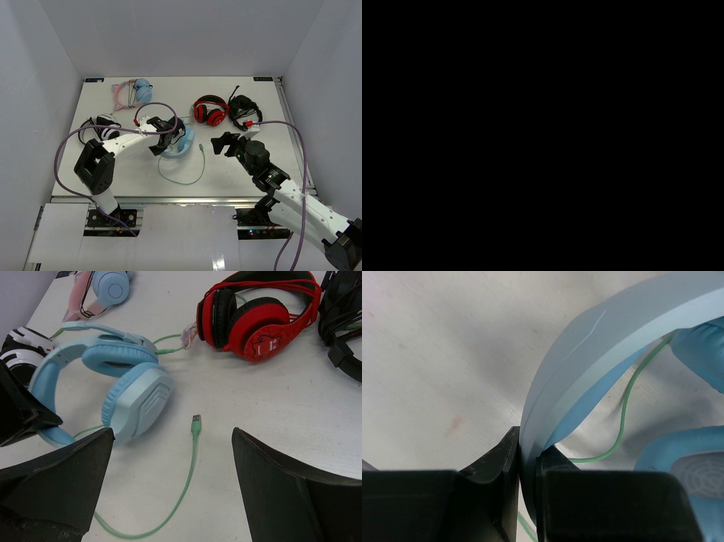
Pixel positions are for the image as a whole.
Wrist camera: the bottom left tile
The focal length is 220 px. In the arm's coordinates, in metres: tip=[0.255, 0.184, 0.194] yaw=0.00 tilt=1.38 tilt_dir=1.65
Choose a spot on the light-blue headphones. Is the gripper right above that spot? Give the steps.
Light-blue headphones: pixel (121, 392)
Going straight down, the gripper lands at: (227, 478)
Gap right in the picture ≈ -0.096 m
Gap up in the picture ≈ 0.088 m
Picture right, in the arm's axes = (cos(yaw), sin(yaw)) = (cos(0.00), sin(0.00)) = (1.000, 0.000)
Picture up, in the arm's axes = (-sin(yaw), cos(yaw)) = (0.000, 1.000)
Move = gap right · picture right + gap up · picture up = -0.096 · (1.000, 0.000) + 0.088 · (0.000, 1.000) = (-0.096, 0.088) m
New position = tip + move = (0.255, 0.184) + (-0.096, 0.088) = (0.159, 0.272) m
Distance to move = √((-0.096)² + 0.088²) = 0.130 m
Lined up (within 0.02 m)? 0.130 ≥ 0.02, so no
